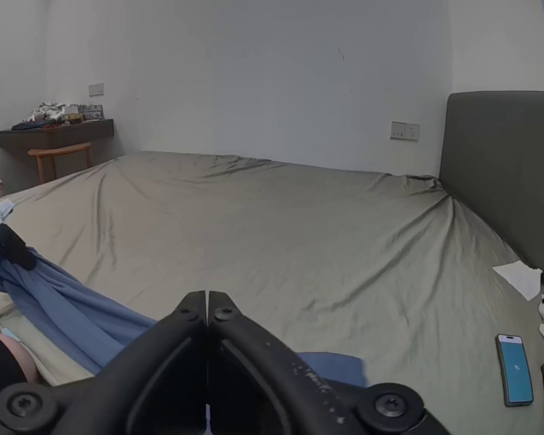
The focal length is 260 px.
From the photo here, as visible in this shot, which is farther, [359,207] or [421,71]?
[421,71]

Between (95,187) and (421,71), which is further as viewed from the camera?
(421,71)

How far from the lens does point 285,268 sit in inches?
23.61

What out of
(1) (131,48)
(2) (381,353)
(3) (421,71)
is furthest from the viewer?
(1) (131,48)

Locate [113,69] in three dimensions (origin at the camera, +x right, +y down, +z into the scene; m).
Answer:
(-1.125, -1.075, 1.463)

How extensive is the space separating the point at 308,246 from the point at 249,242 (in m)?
0.155

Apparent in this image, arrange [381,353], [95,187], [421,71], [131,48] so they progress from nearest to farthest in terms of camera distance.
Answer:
[381,353]
[95,187]
[421,71]
[131,48]

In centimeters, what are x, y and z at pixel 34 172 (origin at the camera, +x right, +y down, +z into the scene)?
(-213.8, -34.4, 170.3)

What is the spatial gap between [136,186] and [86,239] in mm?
468

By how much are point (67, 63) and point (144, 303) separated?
2296 millimetres

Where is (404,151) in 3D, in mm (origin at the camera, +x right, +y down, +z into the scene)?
(786, -350, 1408)

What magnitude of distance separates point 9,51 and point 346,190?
2.764 metres

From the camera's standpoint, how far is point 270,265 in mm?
607

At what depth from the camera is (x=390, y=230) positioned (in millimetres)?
797

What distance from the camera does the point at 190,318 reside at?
84 millimetres

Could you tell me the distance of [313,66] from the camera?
130.6 cm

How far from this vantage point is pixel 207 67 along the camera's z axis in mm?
1389

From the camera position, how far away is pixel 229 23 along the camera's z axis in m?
1.254

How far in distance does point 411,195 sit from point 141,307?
3.779 ft

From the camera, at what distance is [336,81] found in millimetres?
1320

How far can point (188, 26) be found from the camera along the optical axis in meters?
1.284

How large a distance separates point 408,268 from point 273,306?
0.359 meters

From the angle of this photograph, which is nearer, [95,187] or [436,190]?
[95,187]
